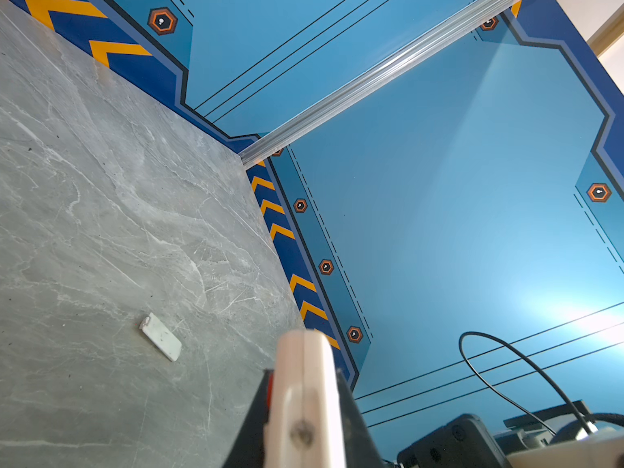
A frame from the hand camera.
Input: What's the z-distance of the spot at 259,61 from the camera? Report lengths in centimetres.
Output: about 59.6 centimetres
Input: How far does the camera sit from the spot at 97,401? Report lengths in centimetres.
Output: about 23.6 centimetres
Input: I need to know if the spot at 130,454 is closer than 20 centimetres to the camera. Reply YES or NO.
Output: NO
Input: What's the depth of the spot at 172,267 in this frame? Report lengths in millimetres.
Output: about 385 millimetres
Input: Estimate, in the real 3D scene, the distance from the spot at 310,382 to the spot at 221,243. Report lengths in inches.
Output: about 19.9 inches
